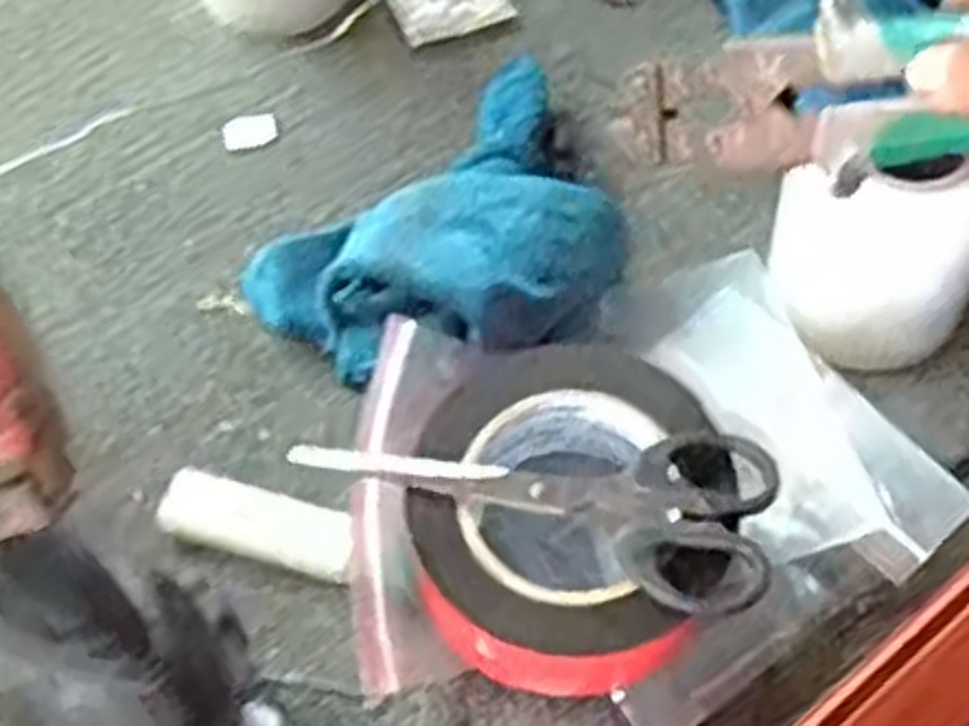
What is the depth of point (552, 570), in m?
0.492
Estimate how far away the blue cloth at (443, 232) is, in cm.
59.0
